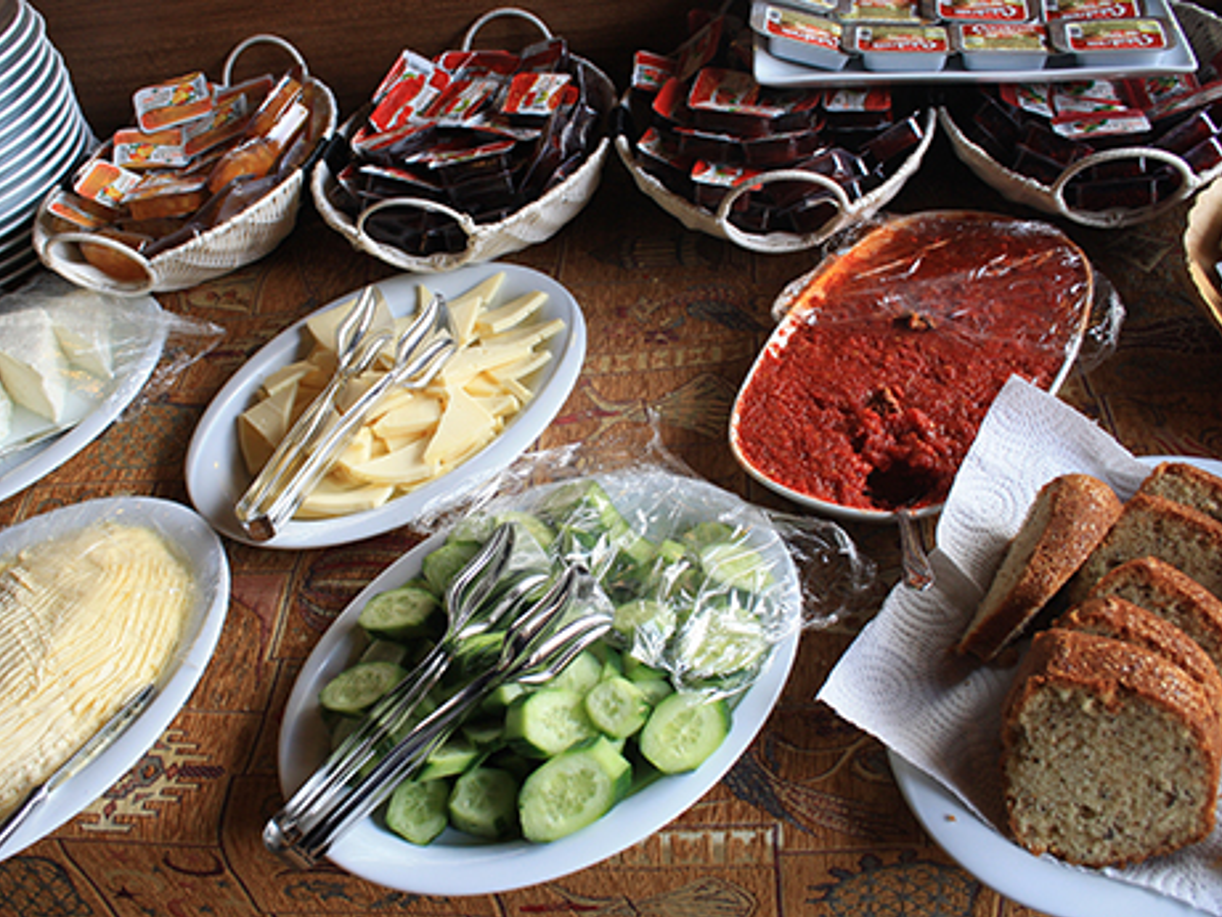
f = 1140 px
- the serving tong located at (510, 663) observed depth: 484 millimetres.
